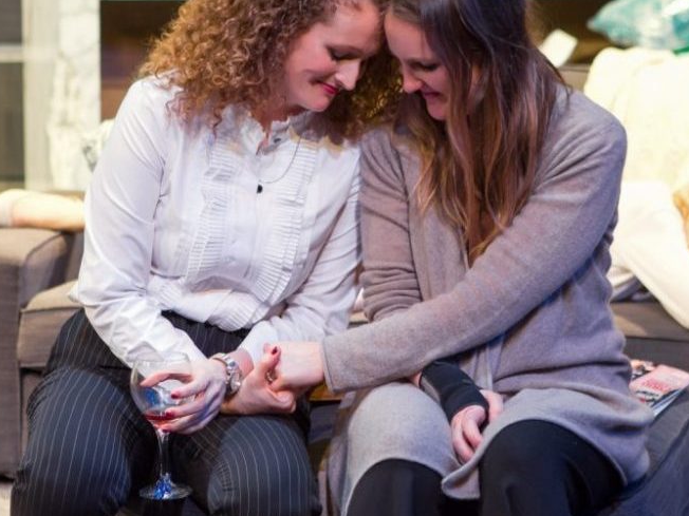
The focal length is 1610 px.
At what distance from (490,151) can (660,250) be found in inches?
35.1

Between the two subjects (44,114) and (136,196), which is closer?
(136,196)

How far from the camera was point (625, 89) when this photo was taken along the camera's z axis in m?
3.59

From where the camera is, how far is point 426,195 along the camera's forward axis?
234 cm

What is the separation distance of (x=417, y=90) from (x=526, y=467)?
58 cm

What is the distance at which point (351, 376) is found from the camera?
7.54 feet

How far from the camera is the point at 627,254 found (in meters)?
3.13

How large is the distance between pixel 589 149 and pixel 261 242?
0.51m

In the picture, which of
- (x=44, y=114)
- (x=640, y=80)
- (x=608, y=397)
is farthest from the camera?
(x=44, y=114)

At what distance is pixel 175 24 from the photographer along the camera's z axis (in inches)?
97.2

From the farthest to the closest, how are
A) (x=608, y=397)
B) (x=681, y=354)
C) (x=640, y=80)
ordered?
(x=640, y=80), (x=681, y=354), (x=608, y=397)

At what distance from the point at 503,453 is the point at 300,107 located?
2.18 ft

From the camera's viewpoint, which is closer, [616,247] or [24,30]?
[616,247]

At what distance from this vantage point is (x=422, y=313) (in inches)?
90.8

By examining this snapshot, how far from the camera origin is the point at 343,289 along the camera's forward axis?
2.52 metres

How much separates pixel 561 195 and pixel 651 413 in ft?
1.13

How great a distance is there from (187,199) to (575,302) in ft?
1.94

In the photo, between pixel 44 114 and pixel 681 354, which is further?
pixel 44 114

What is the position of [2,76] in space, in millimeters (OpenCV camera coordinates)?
(-1231, -655, 5822)

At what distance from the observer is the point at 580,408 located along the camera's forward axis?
2187 millimetres

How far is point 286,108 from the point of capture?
2.44 meters

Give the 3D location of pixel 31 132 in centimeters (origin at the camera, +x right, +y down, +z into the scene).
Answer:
(-96, -38, 494)

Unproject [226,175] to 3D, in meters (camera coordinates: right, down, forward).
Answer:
(-0.18, -0.12, 2.41)
